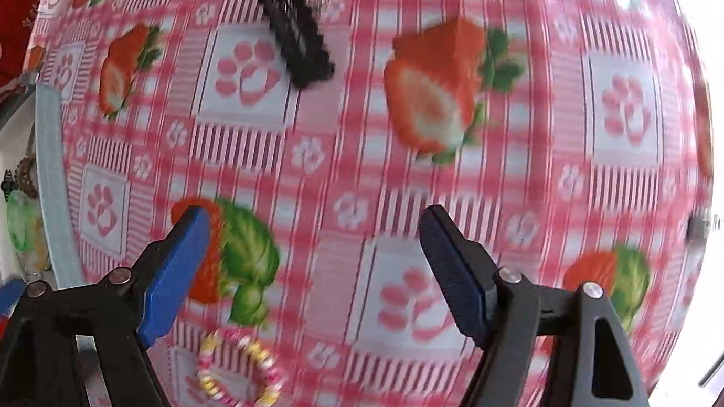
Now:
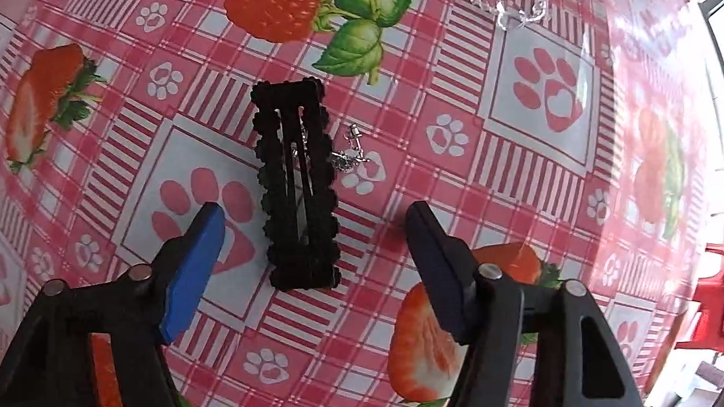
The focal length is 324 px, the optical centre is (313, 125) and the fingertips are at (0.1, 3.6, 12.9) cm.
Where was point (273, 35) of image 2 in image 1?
out of view
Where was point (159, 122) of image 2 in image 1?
[208, 33]
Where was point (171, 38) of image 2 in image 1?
out of view
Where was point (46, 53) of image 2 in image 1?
[119, 40]
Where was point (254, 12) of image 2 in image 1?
out of view
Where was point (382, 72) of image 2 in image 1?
out of view
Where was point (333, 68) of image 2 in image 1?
out of view
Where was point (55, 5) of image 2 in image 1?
[114, 13]
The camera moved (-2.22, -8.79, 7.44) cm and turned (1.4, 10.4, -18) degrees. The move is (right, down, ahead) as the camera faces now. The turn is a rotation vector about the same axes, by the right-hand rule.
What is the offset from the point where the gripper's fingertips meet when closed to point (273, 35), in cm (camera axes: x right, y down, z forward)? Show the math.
In image 1: out of view, so can't triangulate
Estimated depth ≈ 14.3 cm
Right of the camera = (x - centre x) * depth / focal length = (273 - 313) * 14.3 / 324 = -1.8 cm
Down from the camera = (y - centre y) * depth / focal length = (35 - 125) * 14.3 / 324 = -4.0 cm
From the fingertips = (right, down, depth) - fingertips = (-1.8, -4.0, 14.3) - (0.1, 3.6, 12.9) = (-1.9, -7.6, 1.4) cm
Between the fingers? no
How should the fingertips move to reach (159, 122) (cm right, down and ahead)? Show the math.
In image 1: (208, 33)
Lens distortion: too large to triangulate
Estimated depth ≈ 13.5 cm
Right of the camera ≈ -7.0 cm
Down from the camera ≈ -0.1 cm
From the fingertips = (right, down, depth) - fingertips = (-7.0, -0.1, 13.5) - (0.1, 3.6, 12.9) = (-7.1, -3.7, 0.6) cm
Between the fingers? no
